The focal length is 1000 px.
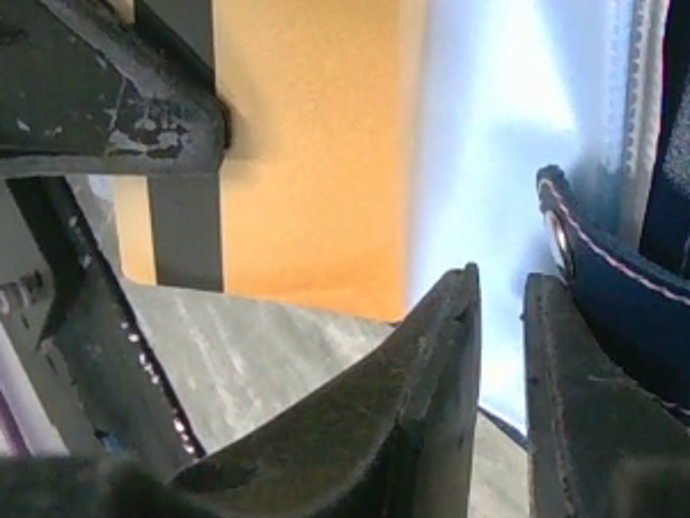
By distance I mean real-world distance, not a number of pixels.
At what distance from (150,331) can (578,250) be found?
217 mm

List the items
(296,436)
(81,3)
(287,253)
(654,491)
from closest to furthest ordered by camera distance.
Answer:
(654,491) < (296,436) < (81,3) < (287,253)

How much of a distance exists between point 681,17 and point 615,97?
0.013 metres

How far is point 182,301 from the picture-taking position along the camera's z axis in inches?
11.44

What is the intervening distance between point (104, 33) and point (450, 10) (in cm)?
5.6

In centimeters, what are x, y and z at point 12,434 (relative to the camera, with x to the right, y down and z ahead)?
(-14.7, 7.8, 49.8)

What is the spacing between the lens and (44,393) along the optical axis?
0.424 metres

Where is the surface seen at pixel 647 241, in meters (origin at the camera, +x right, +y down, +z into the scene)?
(0.039, -0.002, 0.125)

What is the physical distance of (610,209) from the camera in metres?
0.127

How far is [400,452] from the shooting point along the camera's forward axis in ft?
0.273

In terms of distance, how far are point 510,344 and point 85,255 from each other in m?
0.213

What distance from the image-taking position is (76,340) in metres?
0.372

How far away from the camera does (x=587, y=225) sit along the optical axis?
12.5 cm

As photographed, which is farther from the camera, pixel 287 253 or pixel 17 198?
pixel 17 198

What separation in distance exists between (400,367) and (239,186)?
0.085 metres

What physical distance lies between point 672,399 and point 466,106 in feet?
0.180

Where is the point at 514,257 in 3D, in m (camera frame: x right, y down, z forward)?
(0.026, 0.000, 0.152)

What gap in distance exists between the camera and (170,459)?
1.114 ft

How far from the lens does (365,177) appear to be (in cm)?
17.2

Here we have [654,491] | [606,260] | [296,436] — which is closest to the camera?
[654,491]

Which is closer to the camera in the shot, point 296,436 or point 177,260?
point 296,436

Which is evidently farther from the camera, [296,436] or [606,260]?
[606,260]

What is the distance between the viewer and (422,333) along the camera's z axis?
11.6 cm
